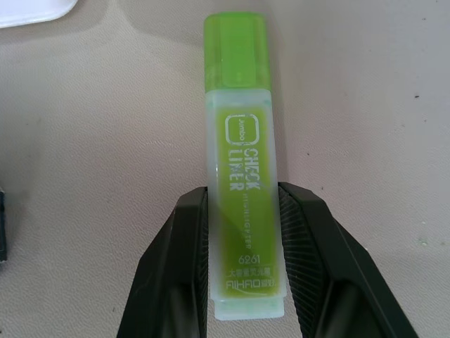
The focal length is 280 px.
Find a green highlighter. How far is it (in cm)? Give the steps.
Location: (240, 176)
Opposite edges: (207, 166), (276, 164)
Size in the image = sqrt((276 - 207)**2 + (166 - 164)**2) = 69 px
True size ~ 2.2 cm
Distance from the camera = focal length * true size / size in the image = 280 * 2.2 / 69 = 8.9 cm
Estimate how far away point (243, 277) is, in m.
0.09
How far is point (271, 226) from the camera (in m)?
0.09
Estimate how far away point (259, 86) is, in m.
0.10
